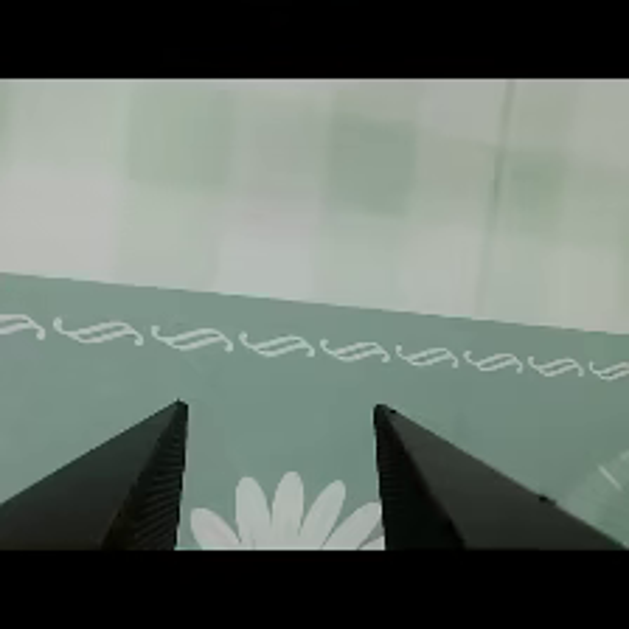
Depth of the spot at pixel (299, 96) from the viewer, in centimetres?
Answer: 26.3 centimetres
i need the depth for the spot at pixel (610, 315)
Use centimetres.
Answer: 32.4 centimetres
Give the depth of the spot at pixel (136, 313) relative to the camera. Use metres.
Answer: 0.252 metres
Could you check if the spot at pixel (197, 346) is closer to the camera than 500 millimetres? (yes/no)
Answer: yes
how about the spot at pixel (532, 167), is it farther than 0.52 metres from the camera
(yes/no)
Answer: no
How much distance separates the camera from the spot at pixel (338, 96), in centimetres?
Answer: 26.8 centimetres
